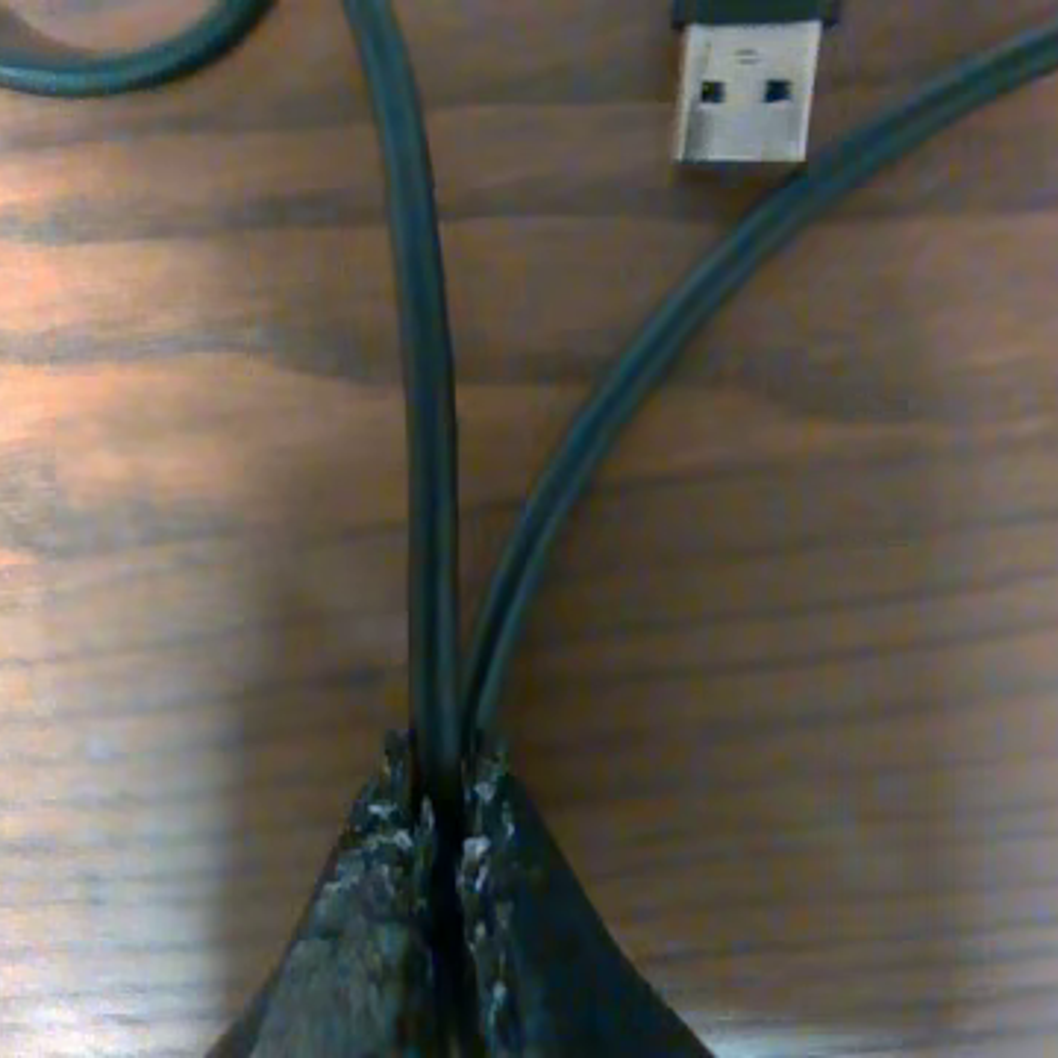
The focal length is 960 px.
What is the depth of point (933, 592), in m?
0.096
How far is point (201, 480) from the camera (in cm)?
10.8
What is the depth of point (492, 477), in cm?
10.3
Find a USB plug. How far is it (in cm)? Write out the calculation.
Position in the image: (768, 104)
Edge pixels: (680, 82), (812, 82)
Apparent span = 812 - 680 = 132 px
Real span ~ 1.3 cm
Depth = focal length * real span / apparent span = 960 * 1.3 / 132 = 9.5 cm
